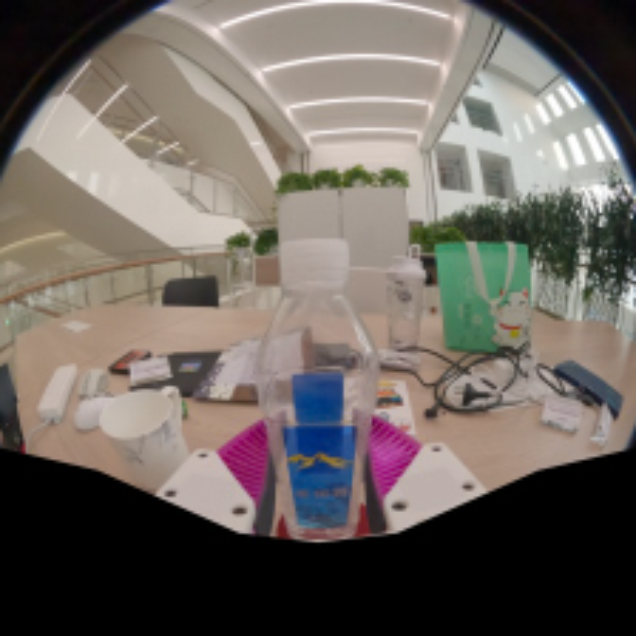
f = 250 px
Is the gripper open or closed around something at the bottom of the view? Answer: The gripper is open, with its two sides apart around the bottle.
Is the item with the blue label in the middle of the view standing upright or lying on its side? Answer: It is standing upright.
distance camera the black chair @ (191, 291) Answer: Somewhere near 147.6 cm.
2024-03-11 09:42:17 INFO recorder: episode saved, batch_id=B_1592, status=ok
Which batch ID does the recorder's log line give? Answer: The batch ID in the log line is B_1592.
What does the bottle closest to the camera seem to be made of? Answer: Clear plastic
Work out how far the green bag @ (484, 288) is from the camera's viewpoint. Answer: Estimated at 46.6 cm.
